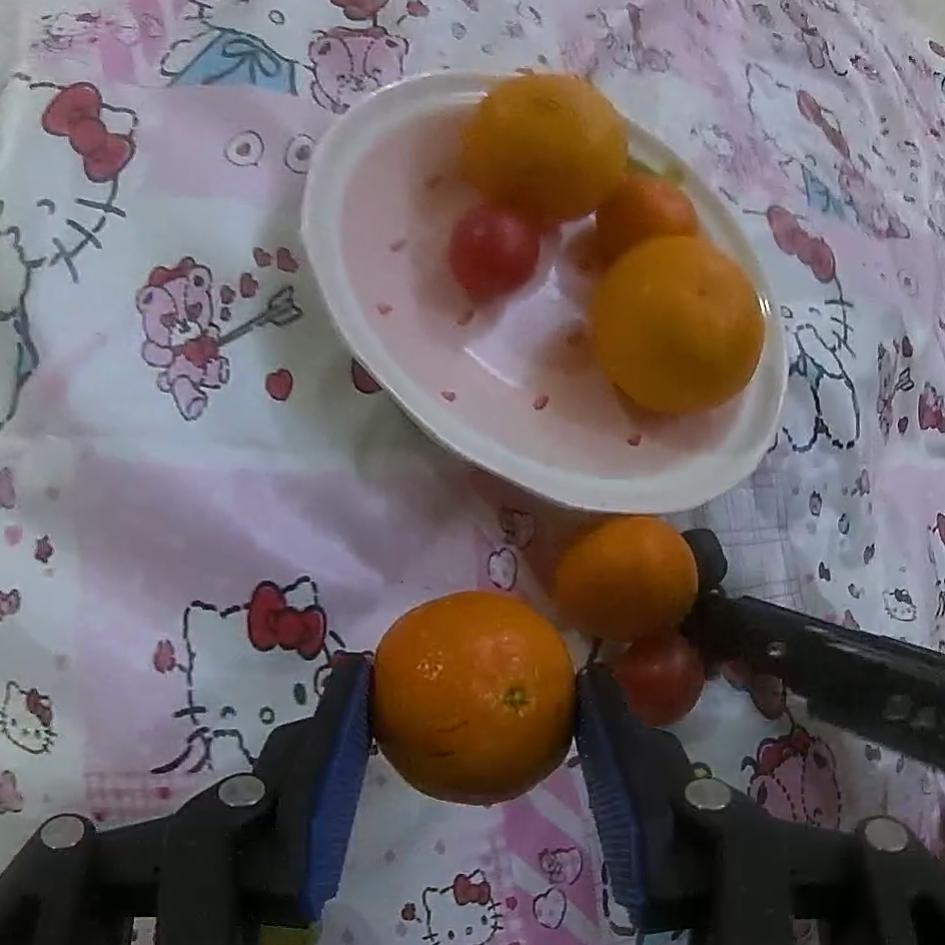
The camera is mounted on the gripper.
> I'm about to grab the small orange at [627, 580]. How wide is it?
0.04 meters.
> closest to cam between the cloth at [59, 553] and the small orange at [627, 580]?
The cloth.
